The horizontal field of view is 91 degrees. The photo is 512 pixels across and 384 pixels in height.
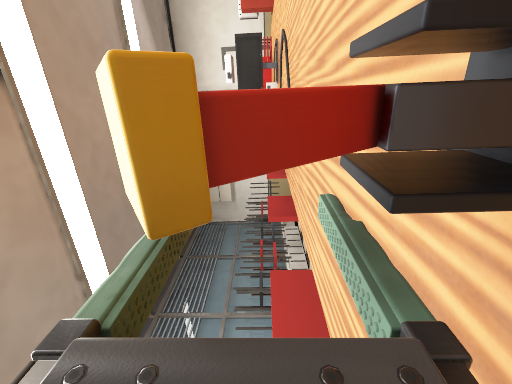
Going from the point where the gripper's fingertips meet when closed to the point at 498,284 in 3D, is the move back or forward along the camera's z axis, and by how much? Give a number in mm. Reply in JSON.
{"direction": "forward", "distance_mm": 25}

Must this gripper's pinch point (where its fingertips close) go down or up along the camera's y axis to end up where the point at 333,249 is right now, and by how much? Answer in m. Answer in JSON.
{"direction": "down", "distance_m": 0.019}

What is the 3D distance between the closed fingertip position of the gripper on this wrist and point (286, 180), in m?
7.48

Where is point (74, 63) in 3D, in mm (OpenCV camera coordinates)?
(-2240, -1586, 3090)

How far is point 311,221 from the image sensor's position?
1.00 metres

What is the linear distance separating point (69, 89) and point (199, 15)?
4.42 m

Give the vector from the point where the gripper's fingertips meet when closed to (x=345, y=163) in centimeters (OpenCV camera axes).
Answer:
(6.3, -3.0, 1.1)

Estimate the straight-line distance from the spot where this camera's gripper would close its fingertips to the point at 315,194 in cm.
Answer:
76.8

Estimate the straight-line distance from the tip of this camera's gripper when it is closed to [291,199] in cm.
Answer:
233.4

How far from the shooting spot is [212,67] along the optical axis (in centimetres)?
649.6

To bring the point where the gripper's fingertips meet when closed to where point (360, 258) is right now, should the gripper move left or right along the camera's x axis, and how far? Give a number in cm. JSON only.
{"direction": "right", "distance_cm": 4.1}

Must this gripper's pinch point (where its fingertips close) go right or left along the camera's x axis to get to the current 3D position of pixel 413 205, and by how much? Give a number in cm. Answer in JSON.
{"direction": "right", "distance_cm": 7.1}

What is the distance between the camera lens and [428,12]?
0.09m

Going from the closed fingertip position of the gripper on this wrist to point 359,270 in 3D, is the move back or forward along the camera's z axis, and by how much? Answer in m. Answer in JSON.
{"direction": "back", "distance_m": 0.074}

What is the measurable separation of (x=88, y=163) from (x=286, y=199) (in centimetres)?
266.4

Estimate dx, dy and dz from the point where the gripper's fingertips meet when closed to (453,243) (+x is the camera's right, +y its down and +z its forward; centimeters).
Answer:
(18.8, 3.9, 7.1)

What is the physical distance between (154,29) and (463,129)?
22.151 ft

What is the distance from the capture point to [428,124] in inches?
4.43

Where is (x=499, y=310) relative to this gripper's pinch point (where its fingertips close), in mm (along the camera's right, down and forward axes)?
(187, 81, 25)

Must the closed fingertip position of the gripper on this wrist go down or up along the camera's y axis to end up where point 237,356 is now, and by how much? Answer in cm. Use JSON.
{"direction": "down", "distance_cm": 2.5}
